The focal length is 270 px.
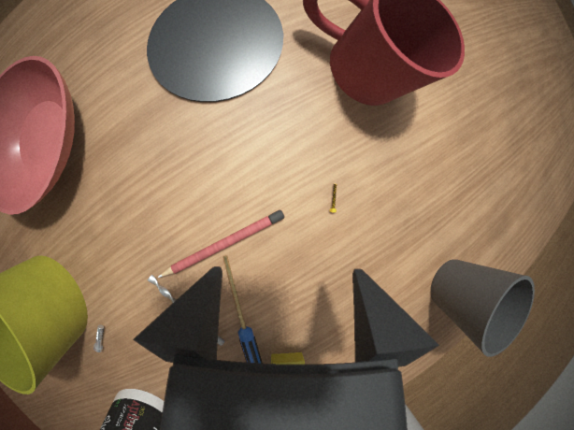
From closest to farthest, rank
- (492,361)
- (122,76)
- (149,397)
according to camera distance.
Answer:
1. (122,76)
2. (149,397)
3. (492,361)

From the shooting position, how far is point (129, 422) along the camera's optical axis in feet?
0.514

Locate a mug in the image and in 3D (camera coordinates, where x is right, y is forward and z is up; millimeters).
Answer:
[373,51], at (48, 125, 90)

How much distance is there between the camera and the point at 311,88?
0.183m

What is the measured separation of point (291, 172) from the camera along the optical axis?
7.52 inches

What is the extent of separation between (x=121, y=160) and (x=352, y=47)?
0.582 feet

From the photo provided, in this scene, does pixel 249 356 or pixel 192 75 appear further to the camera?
pixel 249 356

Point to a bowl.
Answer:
(26, 134)

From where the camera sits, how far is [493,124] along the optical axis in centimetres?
21.5

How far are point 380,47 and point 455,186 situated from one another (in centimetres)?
15.9

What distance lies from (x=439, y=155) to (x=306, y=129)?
0.124 m

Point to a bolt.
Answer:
[334,199]

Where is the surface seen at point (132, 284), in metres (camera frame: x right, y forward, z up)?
(-0.123, 0.185, -0.056)

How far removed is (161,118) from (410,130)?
0.197 m

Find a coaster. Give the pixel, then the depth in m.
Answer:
(215, 44), 0.163 m

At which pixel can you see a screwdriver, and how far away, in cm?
(244,329), 19.5 cm

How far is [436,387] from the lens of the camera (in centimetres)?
126.7

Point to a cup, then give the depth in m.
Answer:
[480, 299], 0.159 m

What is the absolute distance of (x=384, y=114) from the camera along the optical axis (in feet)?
0.640

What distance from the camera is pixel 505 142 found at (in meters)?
0.221

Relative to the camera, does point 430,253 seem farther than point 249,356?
Yes

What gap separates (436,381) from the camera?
125.4 centimetres

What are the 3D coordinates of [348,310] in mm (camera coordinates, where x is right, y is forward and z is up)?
(53, 216, -82)
